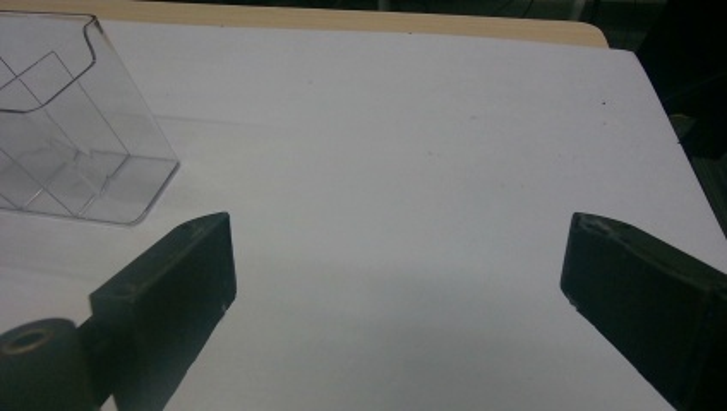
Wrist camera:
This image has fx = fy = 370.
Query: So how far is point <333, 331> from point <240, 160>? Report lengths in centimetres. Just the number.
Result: 14.1
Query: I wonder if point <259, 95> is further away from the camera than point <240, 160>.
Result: yes
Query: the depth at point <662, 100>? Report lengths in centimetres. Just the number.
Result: 103.1
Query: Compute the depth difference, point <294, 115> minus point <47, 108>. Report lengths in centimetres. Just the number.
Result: 12.2
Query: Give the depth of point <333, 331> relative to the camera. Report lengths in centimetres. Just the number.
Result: 18.1
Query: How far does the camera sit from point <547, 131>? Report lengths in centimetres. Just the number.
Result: 26.2
